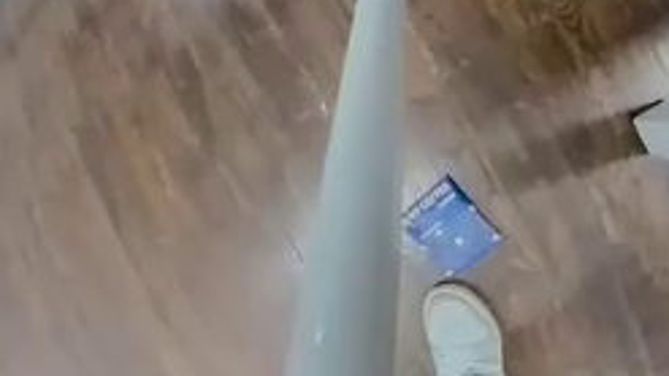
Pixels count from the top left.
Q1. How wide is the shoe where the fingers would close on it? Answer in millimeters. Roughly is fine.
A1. The shoe is approximately 110 mm in width.

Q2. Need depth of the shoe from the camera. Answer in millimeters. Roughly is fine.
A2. From the lens, the shoe is about 576 mm away.

